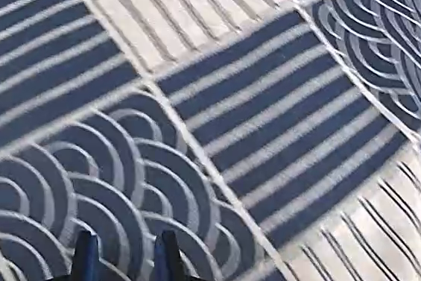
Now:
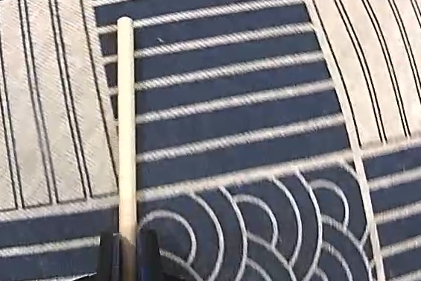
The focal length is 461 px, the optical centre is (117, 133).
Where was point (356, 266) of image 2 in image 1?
[184, 171]
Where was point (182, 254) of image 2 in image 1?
[14, 208]
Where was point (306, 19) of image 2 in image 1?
out of view
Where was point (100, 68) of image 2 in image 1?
out of view
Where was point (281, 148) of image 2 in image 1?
[76, 97]
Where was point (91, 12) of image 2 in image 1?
out of view
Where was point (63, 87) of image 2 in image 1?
out of view
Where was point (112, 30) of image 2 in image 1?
out of view
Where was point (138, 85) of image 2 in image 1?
out of view
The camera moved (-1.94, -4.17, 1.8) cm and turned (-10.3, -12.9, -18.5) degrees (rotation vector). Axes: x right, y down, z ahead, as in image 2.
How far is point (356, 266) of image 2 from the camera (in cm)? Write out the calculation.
Match in image 1: (184, 171)
Lens distortion: too large to triangulate
Estimated depth ≈ 12.0 cm
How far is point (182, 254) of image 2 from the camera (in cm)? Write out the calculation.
Match in image 1: (14, 208)
Lens distortion: small
Without the rotation = (14, 208) rotated by (10.3, 12.9, 18.5) degrees = (114, 106)
Disparity in y = 106 - 254 = -148 px
Pixels from centre = 106 - 133 = -27 px
Depth = (focal length · move down - pixels from centre · move ahead) / disparity = (461 · (-4.17) - (-27) · 1.8) / (-148) = (-1922.37 - (-48.6)) / (-148) = -1873.77 / (-148) = 12.7 cm
